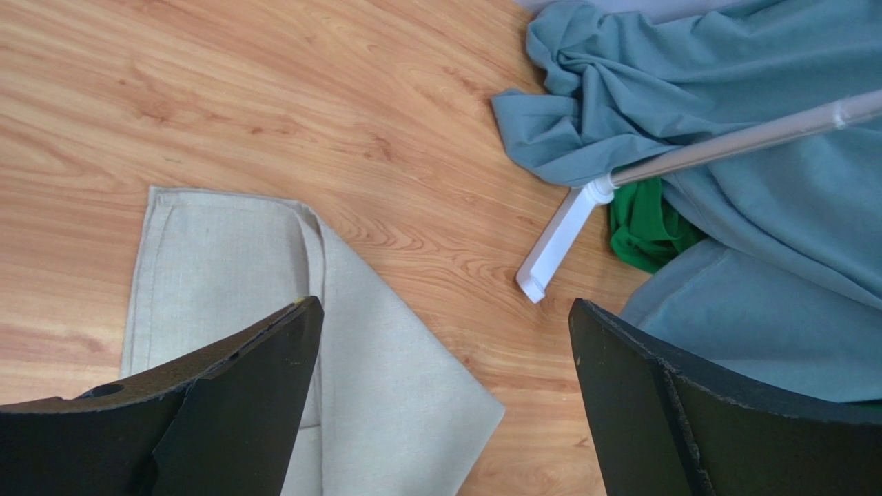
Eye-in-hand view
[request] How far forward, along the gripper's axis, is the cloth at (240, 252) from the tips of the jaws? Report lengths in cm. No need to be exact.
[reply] Estimated 14 cm.
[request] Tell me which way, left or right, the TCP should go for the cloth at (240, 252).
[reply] That's left.
